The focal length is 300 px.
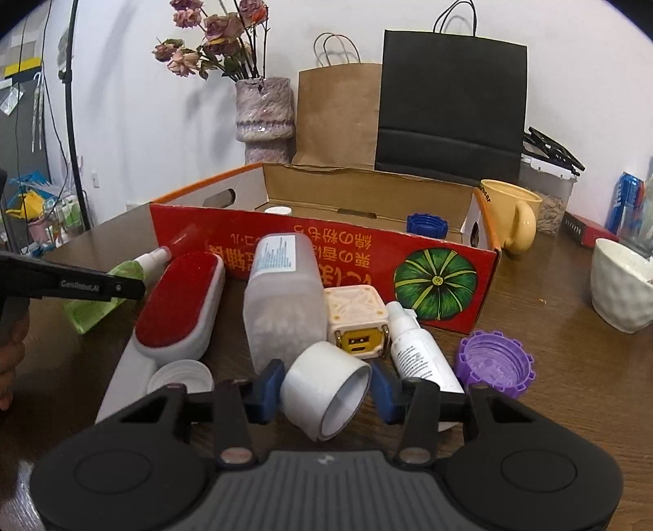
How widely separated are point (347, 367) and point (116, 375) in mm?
141

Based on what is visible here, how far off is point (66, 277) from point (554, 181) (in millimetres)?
626

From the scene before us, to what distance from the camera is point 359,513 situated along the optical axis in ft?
0.132

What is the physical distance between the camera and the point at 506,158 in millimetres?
397

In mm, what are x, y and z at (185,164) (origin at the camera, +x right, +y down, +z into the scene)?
(-480, -439, 881)

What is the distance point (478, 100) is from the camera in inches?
14.71

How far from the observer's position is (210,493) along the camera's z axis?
1.70 inches

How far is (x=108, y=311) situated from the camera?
213 mm

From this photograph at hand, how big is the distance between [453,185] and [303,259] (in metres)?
0.290

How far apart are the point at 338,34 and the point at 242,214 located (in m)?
0.575

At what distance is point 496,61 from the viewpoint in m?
0.320

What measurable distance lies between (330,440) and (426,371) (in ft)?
0.205

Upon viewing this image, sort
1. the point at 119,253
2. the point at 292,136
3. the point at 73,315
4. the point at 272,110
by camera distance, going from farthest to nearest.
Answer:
1. the point at 292,136
2. the point at 272,110
3. the point at 119,253
4. the point at 73,315

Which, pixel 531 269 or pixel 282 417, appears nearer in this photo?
pixel 282 417

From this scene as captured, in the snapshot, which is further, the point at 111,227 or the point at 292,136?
the point at 292,136

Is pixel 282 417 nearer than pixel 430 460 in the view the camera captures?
No

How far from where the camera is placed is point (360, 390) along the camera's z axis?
0.133 m

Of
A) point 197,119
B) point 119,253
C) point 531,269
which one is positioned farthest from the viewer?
point 197,119

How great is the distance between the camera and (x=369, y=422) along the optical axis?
157mm

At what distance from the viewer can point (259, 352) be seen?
167 millimetres

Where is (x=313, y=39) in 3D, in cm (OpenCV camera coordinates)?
(-3.3, -58.5, 51.3)

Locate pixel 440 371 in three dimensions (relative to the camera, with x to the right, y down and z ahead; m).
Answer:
(0.060, 0.041, 0.150)

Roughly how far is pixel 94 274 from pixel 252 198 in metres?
0.312
